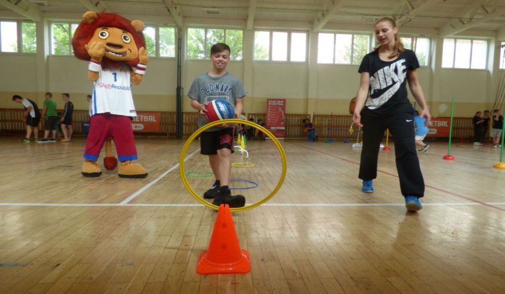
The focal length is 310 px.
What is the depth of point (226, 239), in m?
1.711
